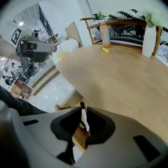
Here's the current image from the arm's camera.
Q: Is it the point at (81, 99) or the point at (81, 83) that's farther from the camera?
A: The point at (81, 99).
Q: I want to know how far the point at (44, 65) is from the camera. (Unit: inches) No need to be exact. Don't use digits.
A: Sixty-six inches.
Q: Which one's further back, the point at (122, 91) or the point at (115, 84)?
A: The point at (115, 84).
Q: Range to the point at (128, 95) (inches)? No need to be exact. Don't use digits.
A: Four inches.
Q: How far would I have to move to get from the point at (115, 84) to the point at (62, 50) in a straight line (inches)? No need to be exact. Don't use digits.
A: Sixty-eight inches.
